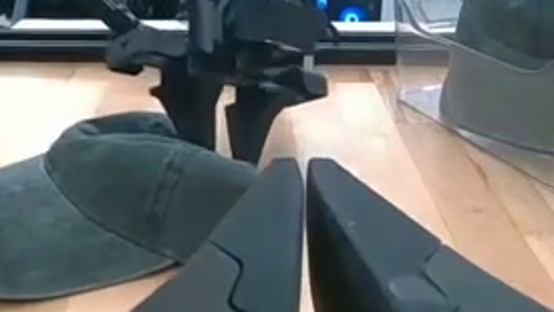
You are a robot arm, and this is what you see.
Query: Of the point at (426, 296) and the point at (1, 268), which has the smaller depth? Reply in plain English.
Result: The closer one is the point at (426, 296).
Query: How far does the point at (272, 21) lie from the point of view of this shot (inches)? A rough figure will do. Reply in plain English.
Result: That's 17 inches.
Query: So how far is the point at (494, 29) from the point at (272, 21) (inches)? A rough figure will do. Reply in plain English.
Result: About 8 inches.
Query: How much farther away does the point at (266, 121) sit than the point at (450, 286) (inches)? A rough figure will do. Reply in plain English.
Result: The point at (266, 121) is farther by 17 inches.
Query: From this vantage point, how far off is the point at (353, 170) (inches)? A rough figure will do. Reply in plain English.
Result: 22 inches, roughly.
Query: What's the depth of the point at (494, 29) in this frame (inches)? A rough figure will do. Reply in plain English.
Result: It's 21 inches away.
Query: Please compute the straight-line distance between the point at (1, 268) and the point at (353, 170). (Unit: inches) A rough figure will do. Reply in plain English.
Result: About 11 inches.
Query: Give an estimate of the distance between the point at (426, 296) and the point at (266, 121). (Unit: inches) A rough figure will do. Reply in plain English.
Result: Looks like 17 inches.
